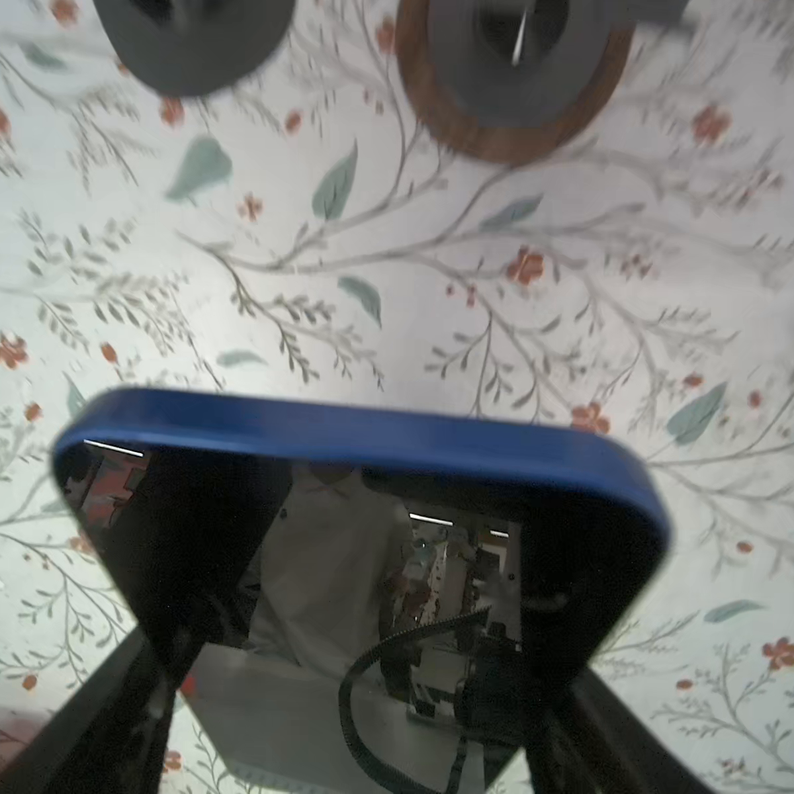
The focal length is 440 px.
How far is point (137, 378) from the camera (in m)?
0.214
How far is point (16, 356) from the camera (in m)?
0.214
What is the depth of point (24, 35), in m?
0.188
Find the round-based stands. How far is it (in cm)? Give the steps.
Position in the image: (190, 49)
Edge pixels: (114, 49), (276, 49)
Apparent size = 276 − 114 = 162 px
Real size ≈ 6.9 cm
Depth = focal length × real size ÷ apparent size = 440 × 6.9 ÷ 162 = 18.7 cm
